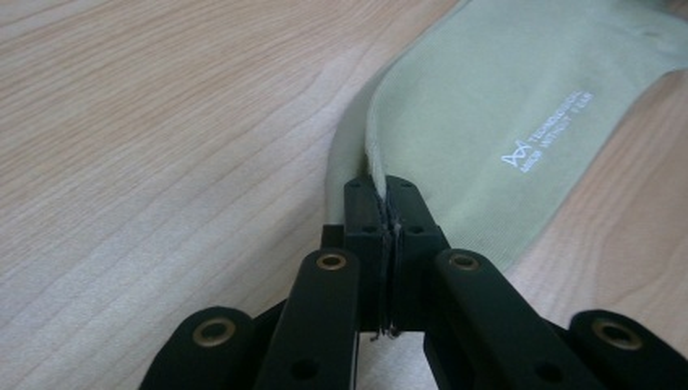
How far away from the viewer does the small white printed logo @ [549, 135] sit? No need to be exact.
Roughly 5 inches from the viewpoint.
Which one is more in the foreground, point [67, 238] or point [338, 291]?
Pretty sure it's point [338, 291].
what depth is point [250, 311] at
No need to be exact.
That's 4 inches.
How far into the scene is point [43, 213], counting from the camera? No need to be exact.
4 inches or so.
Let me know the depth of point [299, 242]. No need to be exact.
About 4 inches from the camera.
